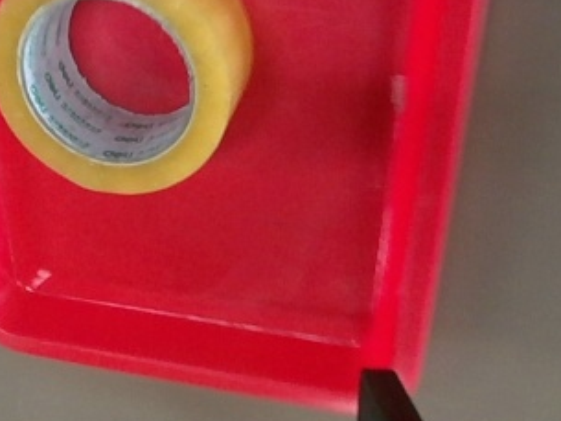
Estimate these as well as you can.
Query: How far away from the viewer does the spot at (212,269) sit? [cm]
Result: About 41 centimetres
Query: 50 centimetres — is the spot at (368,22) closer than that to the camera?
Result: Yes
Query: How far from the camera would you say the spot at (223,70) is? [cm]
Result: About 29 centimetres
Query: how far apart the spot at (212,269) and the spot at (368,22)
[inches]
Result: About 7 inches
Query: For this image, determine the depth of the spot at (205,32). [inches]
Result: About 11 inches
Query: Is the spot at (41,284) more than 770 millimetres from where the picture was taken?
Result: No
